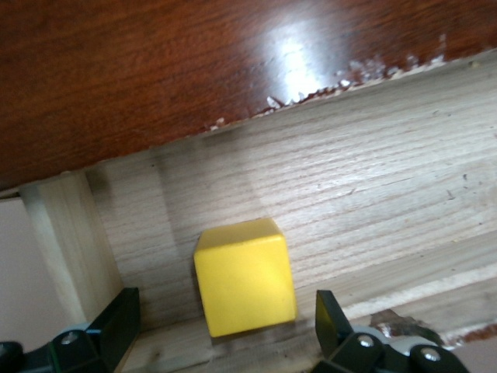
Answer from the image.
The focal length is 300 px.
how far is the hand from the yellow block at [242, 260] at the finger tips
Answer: around 21mm
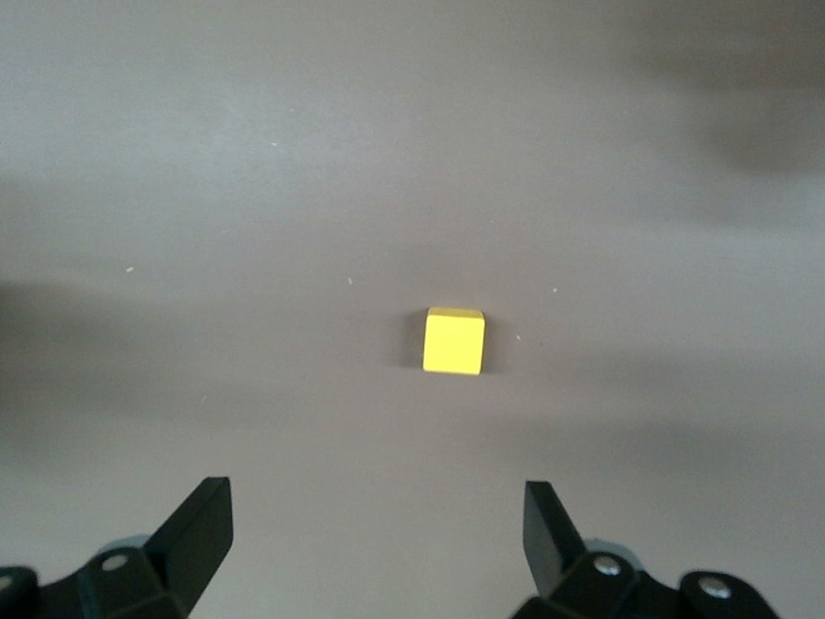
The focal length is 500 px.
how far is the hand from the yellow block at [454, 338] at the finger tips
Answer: around 261mm
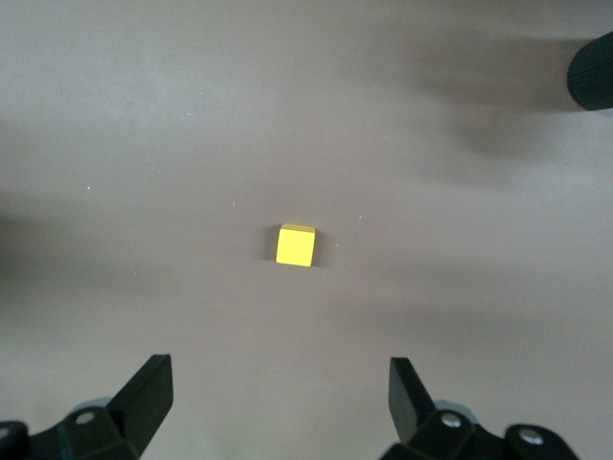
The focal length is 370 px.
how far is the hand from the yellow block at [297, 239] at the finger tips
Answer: around 350mm
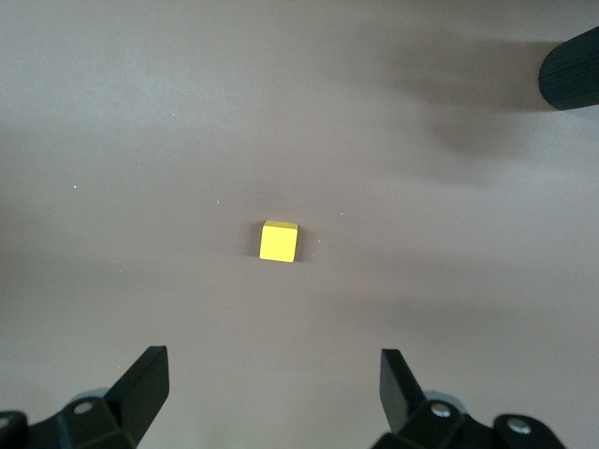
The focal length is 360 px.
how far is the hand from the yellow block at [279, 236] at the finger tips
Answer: around 351mm
